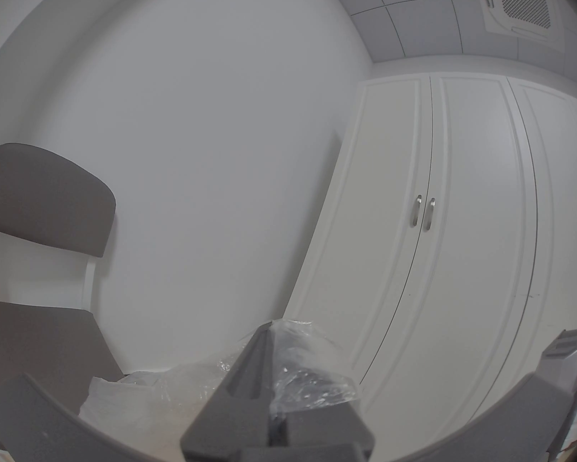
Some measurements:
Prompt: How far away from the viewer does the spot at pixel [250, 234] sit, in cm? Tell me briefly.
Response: The camera sees the spot at pixel [250, 234] at a depth of 79.6 centimetres.

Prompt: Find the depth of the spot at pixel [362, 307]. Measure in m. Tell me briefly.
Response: The depth of the spot at pixel [362, 307] is 0.576 metres.

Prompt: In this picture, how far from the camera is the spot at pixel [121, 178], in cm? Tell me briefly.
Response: The depth of the spot at pixel [121, 178] is 39.6 centimetres.

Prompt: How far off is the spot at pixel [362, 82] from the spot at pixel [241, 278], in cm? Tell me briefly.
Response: From the spot at pixel [241, 278] to the spot at pixel [362, 82] it is 121.4 centimetres.

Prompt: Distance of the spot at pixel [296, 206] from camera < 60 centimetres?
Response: No

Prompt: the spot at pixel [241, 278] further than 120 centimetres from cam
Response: No

